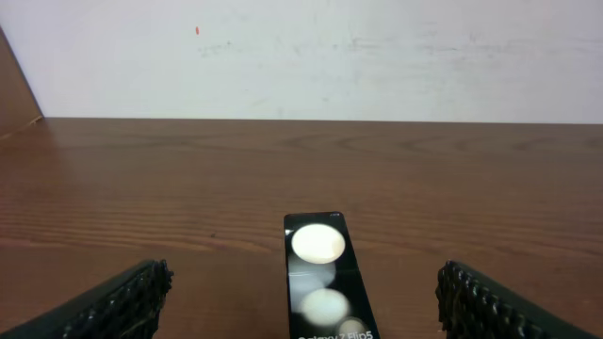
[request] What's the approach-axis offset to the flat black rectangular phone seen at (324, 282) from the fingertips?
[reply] Around 5 in
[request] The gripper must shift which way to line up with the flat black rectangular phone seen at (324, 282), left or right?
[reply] Right
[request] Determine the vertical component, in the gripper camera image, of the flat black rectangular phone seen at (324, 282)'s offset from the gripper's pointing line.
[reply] Down: 6 in
